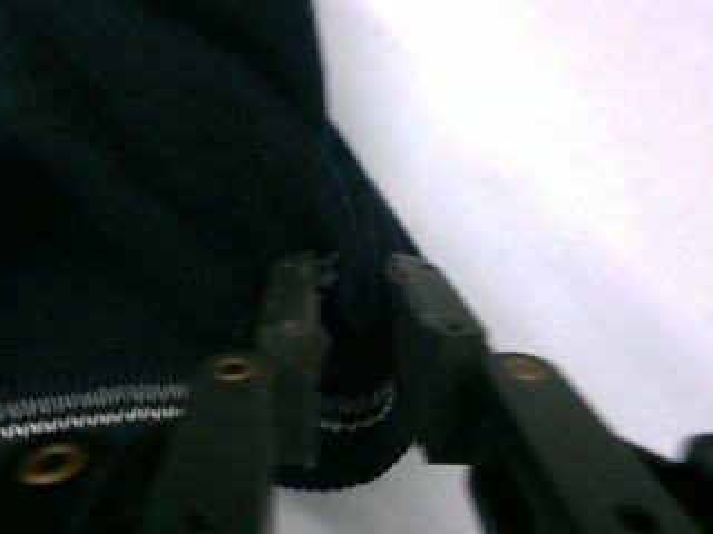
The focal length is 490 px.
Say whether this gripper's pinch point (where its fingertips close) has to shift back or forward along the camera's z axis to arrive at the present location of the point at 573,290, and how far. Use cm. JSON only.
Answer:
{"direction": "forward", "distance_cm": 2.7}

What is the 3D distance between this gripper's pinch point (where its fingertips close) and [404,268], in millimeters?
19

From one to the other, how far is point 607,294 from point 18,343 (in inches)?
5.67

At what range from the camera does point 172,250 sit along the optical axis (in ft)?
0.305

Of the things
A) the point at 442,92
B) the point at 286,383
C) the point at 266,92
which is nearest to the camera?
the point at 286,383

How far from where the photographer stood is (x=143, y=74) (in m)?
0.096

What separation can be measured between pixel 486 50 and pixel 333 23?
4.7cm

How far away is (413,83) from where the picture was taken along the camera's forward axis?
5.58 inches

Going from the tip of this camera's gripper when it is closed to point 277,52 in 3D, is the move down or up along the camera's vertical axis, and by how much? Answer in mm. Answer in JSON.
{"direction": "up", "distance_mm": 54}

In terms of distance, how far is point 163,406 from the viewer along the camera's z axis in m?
0.086

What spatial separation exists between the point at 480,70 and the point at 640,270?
0.073 meters

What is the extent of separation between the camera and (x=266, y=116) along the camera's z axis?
0.101 meters

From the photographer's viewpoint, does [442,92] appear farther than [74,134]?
Yes

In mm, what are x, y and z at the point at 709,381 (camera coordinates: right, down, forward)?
(97, 32, 143)

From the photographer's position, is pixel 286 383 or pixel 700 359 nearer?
pixel 286 383

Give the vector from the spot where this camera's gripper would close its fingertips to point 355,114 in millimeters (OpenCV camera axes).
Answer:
(1, -49, 24)

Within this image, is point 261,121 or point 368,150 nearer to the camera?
point 261,121

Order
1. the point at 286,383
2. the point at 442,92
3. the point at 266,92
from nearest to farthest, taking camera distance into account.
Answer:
the point at 286,383 < the point at 266,92 < the point at 442,92

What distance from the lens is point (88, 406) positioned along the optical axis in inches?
3.26

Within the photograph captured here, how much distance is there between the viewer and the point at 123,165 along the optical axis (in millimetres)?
94

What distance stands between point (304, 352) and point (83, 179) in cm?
5.6

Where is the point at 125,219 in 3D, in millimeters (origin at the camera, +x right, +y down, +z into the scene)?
(-45, -9, 91)

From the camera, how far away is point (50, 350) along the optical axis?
3.34 inches

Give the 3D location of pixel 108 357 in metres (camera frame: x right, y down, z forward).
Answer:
(-0.047, 0.017, 0.087)

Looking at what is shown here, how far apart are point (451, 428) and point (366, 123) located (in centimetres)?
8.8

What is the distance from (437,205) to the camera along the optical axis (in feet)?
0.450
